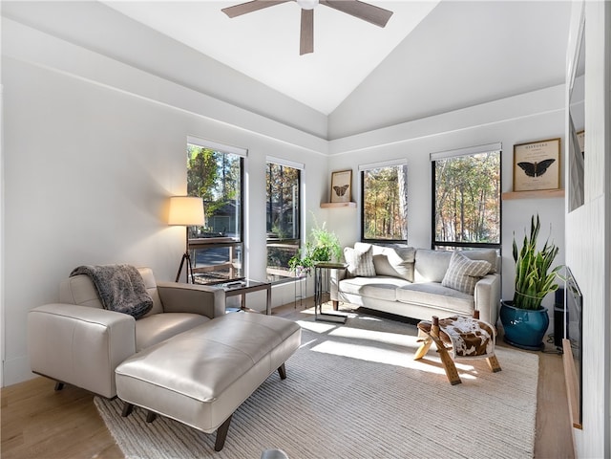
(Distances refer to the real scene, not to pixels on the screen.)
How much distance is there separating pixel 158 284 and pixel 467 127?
4.02m

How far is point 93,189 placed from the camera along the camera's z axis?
268 centimetres

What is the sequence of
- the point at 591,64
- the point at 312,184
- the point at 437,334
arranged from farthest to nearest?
the point at 312,184
the point at 437,334
the point at 591,64

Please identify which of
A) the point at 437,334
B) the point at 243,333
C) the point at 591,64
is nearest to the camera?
the point at 591,64

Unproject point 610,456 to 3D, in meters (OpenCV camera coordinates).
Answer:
(0.72, 0.53, 0.72)

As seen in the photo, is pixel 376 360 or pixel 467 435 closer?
pixel 467 435

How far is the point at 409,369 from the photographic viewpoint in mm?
2498

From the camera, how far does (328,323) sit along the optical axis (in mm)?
3648

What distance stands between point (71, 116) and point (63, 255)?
1.16 meters

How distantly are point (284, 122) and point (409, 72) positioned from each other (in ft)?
6.36

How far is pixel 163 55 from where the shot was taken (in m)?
3.16

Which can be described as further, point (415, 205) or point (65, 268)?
point (415, 205)

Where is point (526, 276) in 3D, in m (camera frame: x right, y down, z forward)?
(2.15, 0.46, 2.97)

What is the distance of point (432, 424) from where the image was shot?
1.82 m

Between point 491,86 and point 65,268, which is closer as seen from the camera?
point 65,268

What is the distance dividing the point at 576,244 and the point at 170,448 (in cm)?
232

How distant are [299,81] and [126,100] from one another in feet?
7.96

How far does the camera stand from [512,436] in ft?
5.63

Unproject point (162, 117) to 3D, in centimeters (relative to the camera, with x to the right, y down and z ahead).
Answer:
(-148, -116, 316)

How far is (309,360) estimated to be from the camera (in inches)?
104

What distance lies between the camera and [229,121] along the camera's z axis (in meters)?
3.72

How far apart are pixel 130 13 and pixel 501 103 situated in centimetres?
409

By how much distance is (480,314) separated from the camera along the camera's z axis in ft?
9.81
